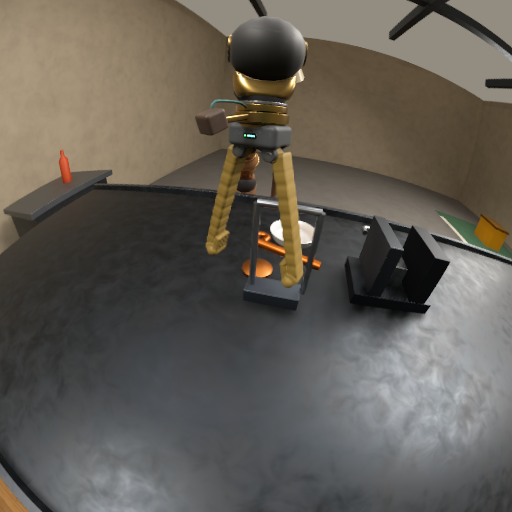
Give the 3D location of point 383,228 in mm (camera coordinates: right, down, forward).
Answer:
(342, -74, 537)

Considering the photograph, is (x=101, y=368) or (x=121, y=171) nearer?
(x=101, y=368)

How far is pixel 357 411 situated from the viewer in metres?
0.34

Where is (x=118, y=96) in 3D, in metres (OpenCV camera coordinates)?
(-2.157, -2.502, 2.450)

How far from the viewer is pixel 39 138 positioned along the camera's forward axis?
1481 millimetres

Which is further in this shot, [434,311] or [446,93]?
[446,93]

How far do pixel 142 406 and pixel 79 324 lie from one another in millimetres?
293

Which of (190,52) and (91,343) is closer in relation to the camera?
(91,343)

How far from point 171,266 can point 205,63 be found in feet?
21.64

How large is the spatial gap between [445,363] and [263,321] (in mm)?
519

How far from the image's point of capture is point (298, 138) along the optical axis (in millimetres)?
6596

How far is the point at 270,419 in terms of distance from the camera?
336 mm

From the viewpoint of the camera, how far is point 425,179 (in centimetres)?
613.1

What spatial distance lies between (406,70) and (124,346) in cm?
876.4

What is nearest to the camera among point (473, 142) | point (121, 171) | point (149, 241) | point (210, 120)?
point (210, 120)

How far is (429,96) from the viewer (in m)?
4.47

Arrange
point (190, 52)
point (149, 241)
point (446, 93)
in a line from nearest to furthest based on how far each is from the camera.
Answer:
point (149, 241) < point (190, 52) < point (446, 93)

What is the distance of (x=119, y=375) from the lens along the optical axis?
14.43 inches

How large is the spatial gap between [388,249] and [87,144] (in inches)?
140.41

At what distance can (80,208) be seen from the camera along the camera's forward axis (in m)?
1.00

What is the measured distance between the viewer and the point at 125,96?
2.59m

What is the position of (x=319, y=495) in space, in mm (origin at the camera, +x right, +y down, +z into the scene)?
(105, 396, 210)

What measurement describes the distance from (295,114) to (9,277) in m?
7.61
